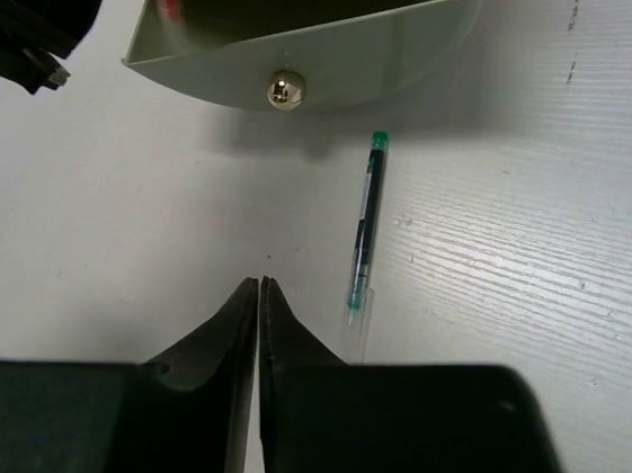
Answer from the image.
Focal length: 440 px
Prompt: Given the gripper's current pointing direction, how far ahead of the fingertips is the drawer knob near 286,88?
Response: 14.2 cm

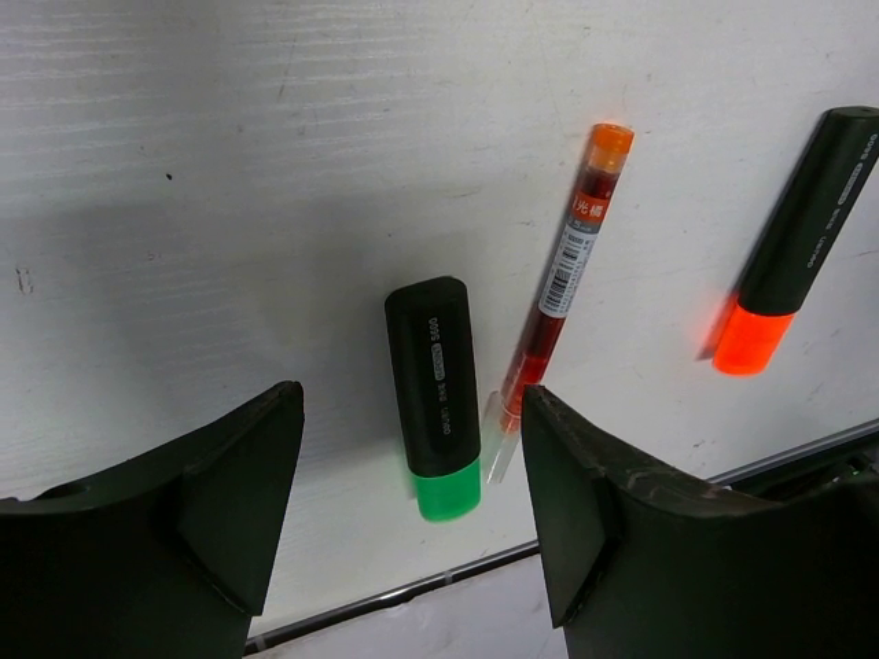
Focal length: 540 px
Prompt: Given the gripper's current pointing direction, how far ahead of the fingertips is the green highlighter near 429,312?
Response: 1.8 cm

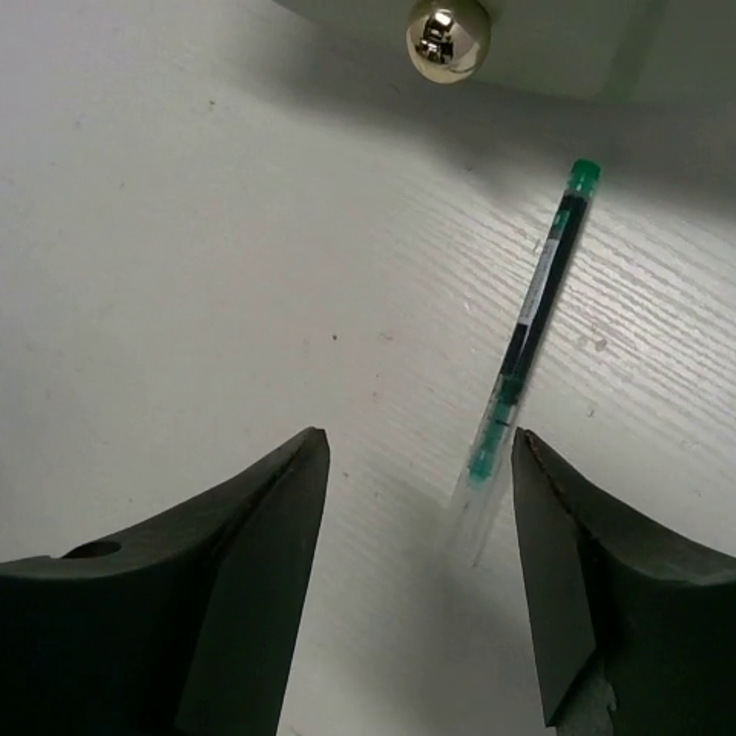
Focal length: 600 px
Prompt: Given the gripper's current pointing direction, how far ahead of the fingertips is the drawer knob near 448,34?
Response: 8.4 cm

